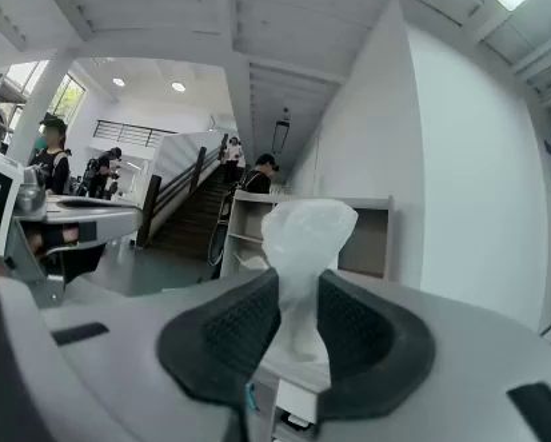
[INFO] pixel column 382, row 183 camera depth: 96 centimeters
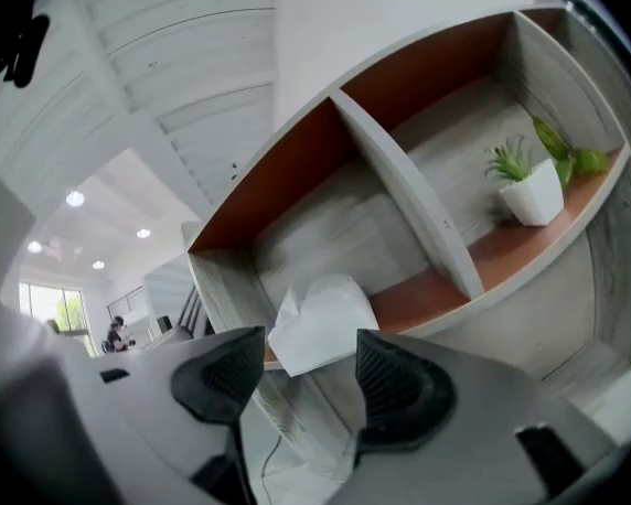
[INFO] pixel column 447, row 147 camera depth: 18 centimeters
